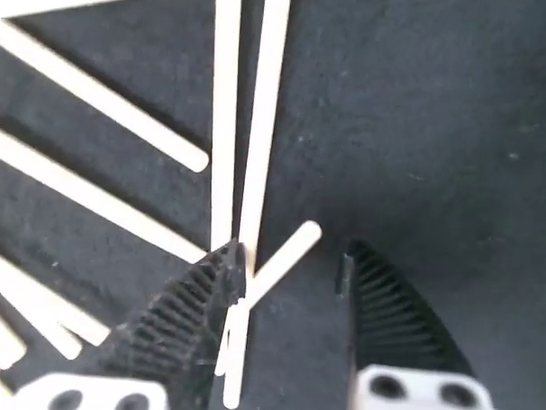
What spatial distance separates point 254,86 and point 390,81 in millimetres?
35

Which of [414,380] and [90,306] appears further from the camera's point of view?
[90,306]

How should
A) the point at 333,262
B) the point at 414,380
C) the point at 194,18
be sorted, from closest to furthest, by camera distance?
the point at 414,380 < the point at 194,18 < the point at 333,262

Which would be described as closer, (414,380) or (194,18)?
(414,380)

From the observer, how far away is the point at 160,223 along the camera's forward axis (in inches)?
4.89

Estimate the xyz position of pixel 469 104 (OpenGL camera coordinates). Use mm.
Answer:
(52, 26, -108)

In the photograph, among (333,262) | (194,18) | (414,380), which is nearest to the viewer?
(414,380)

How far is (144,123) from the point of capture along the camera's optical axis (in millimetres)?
110

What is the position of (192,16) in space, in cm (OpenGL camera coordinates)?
(-2.0, 4.6, -10.0)

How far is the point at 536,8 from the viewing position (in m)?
0.10

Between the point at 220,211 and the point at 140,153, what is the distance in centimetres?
2.8

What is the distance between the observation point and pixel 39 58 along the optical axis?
0.338 feet

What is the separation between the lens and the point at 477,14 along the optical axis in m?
0.10

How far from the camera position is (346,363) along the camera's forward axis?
14.8cm

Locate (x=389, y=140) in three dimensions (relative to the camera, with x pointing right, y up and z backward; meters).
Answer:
(0.032, 0.018, -0.112)

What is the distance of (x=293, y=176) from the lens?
0.12m

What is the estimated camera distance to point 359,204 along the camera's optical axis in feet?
0.40

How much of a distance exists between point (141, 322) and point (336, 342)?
74 millimetres

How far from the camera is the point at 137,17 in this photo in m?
0.10

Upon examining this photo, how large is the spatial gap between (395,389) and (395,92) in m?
0.07

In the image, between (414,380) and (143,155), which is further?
(143,155)
